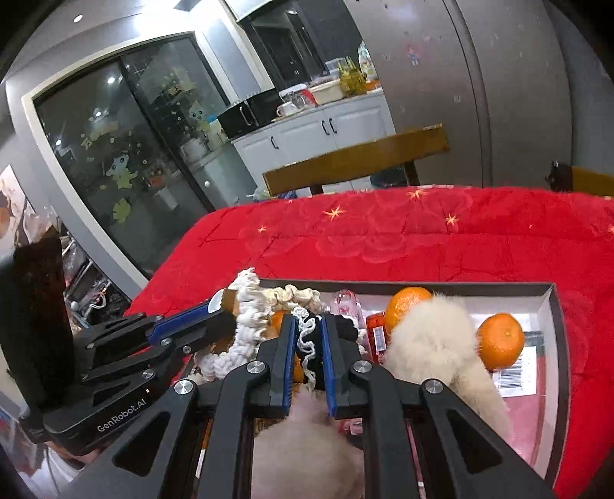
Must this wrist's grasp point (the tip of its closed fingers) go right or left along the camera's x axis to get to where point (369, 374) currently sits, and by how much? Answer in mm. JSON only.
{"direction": "right", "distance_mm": 22}

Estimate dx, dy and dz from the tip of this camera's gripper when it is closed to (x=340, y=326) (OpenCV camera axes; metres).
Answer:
(0.018, 0.000, -0.004)

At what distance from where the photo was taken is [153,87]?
1170 millimetres

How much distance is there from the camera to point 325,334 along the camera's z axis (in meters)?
0.103

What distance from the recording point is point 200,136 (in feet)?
5.431

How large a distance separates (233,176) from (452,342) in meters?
2.217

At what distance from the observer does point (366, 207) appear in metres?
0.324

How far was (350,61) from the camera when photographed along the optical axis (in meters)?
1.043

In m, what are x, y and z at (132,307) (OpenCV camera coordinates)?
(-0.388, 0.104, 0.416)

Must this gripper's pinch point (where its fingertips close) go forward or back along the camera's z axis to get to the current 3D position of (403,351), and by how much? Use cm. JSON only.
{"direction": "back", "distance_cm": 2.1}

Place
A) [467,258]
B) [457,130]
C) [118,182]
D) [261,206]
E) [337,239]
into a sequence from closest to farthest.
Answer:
[467,258] → [337,239] → [261,206] → [457,130] → [118,182]

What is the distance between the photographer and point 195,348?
126mm

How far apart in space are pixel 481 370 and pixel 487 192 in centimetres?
27.1

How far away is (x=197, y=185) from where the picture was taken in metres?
1.674

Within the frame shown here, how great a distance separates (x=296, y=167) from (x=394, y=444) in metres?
0.624

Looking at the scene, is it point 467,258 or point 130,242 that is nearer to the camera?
point 467,258

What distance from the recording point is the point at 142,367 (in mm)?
94

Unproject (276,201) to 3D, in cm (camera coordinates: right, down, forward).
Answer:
(-6.0, -12.1, 46.9)

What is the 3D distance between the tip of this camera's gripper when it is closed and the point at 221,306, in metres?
0.060

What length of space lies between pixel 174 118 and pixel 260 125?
2.359 ft

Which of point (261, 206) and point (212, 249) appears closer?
point (212, 249)

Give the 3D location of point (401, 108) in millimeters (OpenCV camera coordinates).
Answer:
(399, -640, 784)

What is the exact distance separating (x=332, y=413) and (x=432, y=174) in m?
1.142

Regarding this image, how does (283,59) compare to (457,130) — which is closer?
(457,130)

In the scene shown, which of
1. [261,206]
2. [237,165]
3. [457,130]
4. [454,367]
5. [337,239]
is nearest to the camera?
[454,367]

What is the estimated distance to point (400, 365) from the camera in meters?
0.107

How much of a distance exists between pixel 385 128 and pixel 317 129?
0.465 meters
